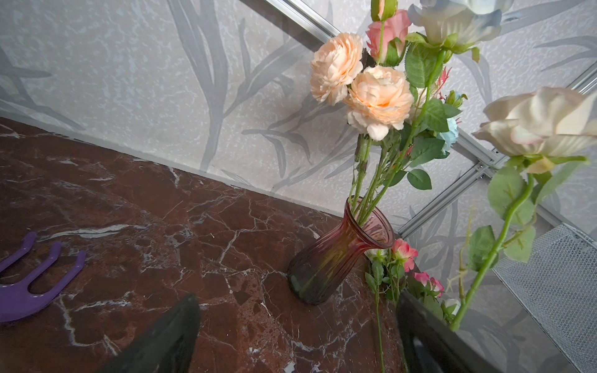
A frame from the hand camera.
**Question:** Along the line the hand is pointing, how far ahead of the fingertips does the red vase at (320, 267) lie?
(A) 225 millimetres
(B) 452 millimetres
**Answer:** A

**Question:** Along the line the hand is pointing, how far ahead of the fingertips does the white-blue rose at (471, 18) lie?
(A) 84 millimetres
(B) 178 millimetres
(C) 40 millimetres
**Answer:** B

**Question:** how much sideways and how much vertical for the gripper to target the white-blue rose at (471, 18)
(A) right by 163 millimetres / up by 130 millimetres
(B) left by 163 millimetres / down by 130 millimetres
(C) right by 163 millimetres / down by 130 millimetres
(D) left by 163 millimetres / up by 130 millimetres
**Answer:** A

**Question:** Is the red vase at (320, 267) rightward of where the gripper currently is?
(A) Yes
(B) No
**Answer:** A

